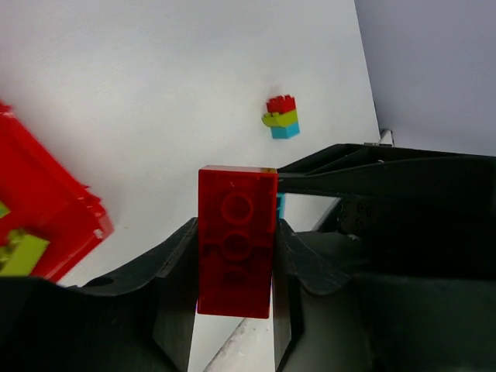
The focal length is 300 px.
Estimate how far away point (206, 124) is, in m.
0.389
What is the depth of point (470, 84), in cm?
60.0
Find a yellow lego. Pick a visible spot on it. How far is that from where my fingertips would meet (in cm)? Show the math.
Where the fingertips would meet: at (233, 225), depth ≈ 14.9 cm
Yellow lego: at (274, 119), depth ≈ 44.3 cm
Ahead = object depth - fingertip depth = 44.3 - 14.9 = 29.4 cm
Right of the fingertips ≈ 4.9 cm
Down from the fingertips ≈ -12.1 cm
Distance = √(ahead² + right² + down²) = √(29.4² + 4.9² + (-12.1)²) = 32.2 cm
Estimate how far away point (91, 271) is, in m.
0.317
